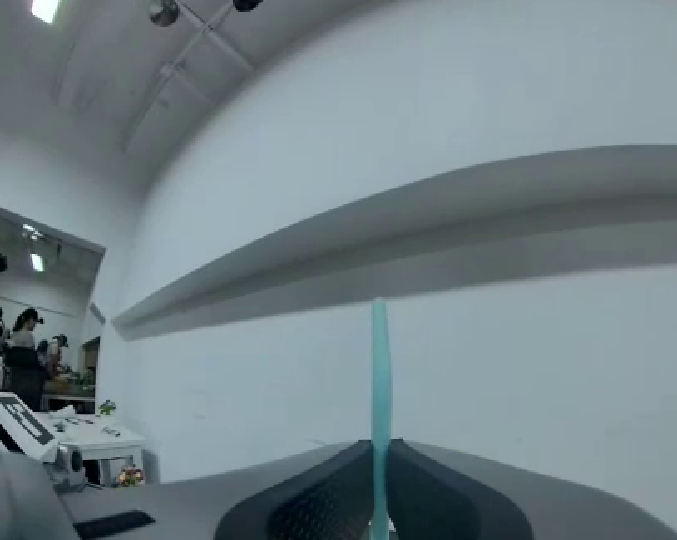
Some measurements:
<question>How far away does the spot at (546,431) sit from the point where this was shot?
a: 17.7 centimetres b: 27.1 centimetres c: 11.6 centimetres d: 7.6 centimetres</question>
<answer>b: 27.1 centimetres</answer>
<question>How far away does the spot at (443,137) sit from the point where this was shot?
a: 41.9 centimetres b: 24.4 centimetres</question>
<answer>a: 41.9 centimetres</answer>
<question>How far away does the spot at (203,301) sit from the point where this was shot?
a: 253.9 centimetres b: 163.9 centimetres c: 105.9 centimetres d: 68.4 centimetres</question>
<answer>c: 105.9 centimetres</answer>
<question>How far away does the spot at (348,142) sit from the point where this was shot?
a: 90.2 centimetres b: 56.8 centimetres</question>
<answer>b: 56.8 centimetres</answer>
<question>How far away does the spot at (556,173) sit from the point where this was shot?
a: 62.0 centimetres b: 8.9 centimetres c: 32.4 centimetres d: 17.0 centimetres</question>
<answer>c: 32.4 centimetres</answer>
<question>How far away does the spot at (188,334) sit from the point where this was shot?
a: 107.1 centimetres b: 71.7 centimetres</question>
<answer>a: 107.1 centimetres</answer>
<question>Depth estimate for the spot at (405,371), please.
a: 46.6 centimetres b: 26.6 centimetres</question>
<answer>a: 46.6 centimetres</answer>
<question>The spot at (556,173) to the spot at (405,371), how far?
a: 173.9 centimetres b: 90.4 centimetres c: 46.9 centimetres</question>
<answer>c: 46.9 centimetres</answer>
